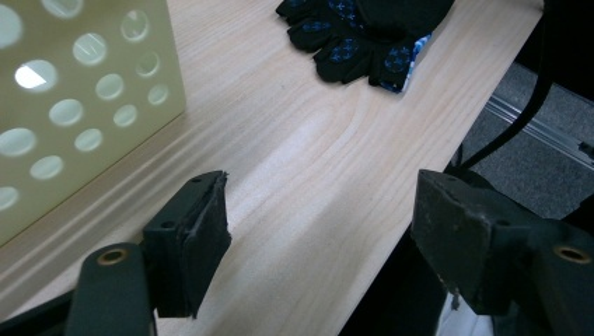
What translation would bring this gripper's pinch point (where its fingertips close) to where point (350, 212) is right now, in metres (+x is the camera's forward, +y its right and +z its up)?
(0.017, 0.013, -0.011)

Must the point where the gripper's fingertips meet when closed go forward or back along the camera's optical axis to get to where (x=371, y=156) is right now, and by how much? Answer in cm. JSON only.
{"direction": "forward", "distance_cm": 3.3}

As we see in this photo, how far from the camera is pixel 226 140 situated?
0.140m

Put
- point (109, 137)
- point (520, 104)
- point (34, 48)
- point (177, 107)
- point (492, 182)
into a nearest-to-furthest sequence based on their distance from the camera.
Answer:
1. point (34, 48)
2. point (109, 137)
3. point (177, 107)
4. point (492, 182)
5. point (520, 104)

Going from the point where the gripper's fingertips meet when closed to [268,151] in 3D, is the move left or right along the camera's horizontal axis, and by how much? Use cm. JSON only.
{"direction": "left", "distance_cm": 2.3}

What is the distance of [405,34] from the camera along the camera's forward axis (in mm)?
178

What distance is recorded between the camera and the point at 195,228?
0.230 feet

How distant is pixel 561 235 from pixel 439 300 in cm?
15.6

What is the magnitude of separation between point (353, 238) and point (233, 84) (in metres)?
0.097

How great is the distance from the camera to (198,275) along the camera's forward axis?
0.236ft

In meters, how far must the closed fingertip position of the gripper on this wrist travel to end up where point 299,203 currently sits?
0.020

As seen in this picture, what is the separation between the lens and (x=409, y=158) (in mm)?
149

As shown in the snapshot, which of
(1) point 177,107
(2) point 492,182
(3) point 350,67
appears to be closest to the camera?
(1) point 177,107

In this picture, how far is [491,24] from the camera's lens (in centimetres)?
21.7

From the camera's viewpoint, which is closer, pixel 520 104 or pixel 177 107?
pixel 177 107

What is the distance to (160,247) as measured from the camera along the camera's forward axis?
6.4 centimetres

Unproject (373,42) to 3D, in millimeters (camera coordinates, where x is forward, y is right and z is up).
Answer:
(179, 45, 74)

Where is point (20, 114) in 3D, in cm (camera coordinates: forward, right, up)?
(8.2, -7.5, 1.5)

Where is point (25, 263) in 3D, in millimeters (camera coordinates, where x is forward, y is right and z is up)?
(105, -94, -33)

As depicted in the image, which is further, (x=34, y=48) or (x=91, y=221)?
(x=91, y=221)

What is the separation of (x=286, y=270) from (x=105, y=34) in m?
0.097

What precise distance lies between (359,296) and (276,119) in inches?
3.43

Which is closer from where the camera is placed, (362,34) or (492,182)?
(362,34)

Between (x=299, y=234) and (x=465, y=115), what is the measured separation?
0.118 m

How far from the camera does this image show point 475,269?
67 millimetres

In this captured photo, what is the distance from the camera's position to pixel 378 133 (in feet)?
0.505

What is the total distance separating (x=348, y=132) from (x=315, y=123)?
1.7 cm
